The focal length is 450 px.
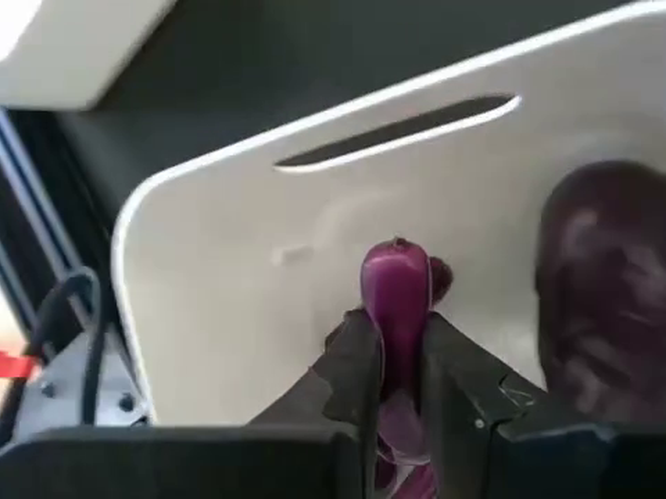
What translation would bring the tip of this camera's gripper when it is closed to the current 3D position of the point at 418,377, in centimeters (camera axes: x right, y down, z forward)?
(0.3, 0.8, -1.2)

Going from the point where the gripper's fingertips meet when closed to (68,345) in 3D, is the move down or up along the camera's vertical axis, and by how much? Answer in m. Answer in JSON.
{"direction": "down", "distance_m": 0.032}

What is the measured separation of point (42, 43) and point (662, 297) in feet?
0.872

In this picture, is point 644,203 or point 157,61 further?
point 157,61

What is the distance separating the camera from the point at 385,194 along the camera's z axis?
6.65 inches

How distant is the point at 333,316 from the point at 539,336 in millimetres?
78

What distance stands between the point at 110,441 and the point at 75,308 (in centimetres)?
23.8

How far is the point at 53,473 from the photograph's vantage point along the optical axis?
36 mm

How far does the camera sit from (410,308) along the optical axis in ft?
0.319

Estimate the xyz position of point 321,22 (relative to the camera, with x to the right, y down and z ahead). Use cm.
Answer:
(-0.4, -8.5, 16.9)

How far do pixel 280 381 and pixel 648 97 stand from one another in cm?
16.1

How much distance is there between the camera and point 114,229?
0.237m

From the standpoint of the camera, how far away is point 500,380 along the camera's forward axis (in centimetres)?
6.9

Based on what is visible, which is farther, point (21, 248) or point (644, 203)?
point (21, 248)

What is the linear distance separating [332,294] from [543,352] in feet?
0.267

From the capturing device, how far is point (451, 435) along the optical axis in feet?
0.245

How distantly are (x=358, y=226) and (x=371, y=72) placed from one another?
5.7 cm

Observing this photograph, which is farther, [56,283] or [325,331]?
[56,283]

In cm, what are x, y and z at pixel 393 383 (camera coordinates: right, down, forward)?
(1.3, 2.9, 9.8)

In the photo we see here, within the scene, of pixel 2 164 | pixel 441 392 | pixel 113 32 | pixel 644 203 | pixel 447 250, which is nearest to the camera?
pixel 441 392

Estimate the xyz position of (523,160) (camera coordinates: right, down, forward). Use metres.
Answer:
(0.064, -0.030, 0.147)

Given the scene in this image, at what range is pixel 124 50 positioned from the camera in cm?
21.3

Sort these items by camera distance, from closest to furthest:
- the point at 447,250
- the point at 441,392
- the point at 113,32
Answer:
1. the point at 441,392
2. the point at 447,250
3. the point at 113,32

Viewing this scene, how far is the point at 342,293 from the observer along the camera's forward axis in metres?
0.180

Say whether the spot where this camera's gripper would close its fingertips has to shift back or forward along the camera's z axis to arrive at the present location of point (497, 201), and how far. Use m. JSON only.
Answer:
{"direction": "forward", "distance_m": 0.046}

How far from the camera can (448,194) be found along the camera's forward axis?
0.526 ft

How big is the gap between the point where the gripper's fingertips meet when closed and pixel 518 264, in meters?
0.069
